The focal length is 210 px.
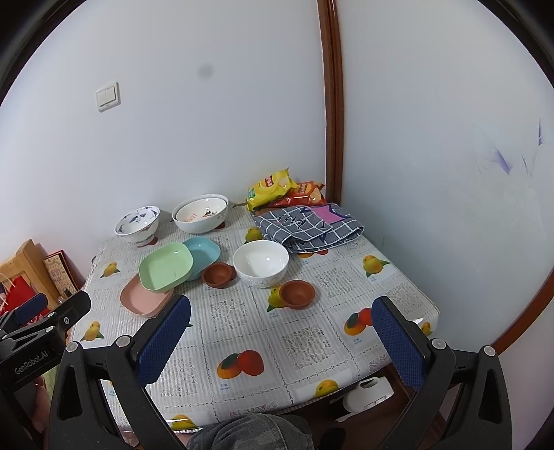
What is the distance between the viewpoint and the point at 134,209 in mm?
660

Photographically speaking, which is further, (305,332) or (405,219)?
(405,219)

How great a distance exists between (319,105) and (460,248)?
681 millimetres

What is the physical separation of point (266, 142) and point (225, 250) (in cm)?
41.9

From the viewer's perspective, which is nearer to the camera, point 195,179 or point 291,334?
point 291,334

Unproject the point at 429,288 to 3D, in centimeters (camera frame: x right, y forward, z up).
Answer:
(42.7, 49.6, -15.1)

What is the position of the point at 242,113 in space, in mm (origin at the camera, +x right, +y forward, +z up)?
(-131, 635, 417)

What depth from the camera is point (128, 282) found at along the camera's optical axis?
0.433 meters

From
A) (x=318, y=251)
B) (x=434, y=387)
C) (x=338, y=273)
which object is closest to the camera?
(x=434, y=387)

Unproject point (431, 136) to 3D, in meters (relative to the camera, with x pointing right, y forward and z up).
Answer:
(0.365, 0.383, 0.241)

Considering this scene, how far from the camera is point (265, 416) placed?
0.719 ft

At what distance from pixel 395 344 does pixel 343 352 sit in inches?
11.62

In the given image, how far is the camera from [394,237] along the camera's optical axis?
2.037 feet

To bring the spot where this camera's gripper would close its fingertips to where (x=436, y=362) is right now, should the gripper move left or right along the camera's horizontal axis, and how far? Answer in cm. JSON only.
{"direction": "right", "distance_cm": 5.5}

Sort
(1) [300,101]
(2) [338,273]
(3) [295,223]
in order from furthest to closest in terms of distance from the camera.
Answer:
(1) [300,101]
(3) [295,223]
(2) [338,273]

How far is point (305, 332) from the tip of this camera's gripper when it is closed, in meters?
0.279

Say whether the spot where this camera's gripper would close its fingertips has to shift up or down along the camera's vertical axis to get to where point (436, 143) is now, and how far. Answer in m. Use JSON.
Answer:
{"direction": "up", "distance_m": 0.256}

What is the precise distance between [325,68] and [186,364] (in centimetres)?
96.7

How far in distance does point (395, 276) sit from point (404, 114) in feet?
1.410

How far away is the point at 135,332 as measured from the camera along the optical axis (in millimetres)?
349

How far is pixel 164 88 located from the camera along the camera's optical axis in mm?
487

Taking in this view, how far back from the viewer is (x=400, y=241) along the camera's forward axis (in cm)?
59.7

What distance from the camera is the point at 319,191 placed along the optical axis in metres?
0.688

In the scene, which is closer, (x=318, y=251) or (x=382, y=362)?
(x=382, y=362)

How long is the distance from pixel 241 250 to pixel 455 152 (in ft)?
1.804

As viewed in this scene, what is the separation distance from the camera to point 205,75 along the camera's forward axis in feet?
1.692

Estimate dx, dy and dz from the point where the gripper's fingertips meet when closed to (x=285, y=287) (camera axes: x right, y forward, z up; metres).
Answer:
(0.006, 0.297, -0.068)
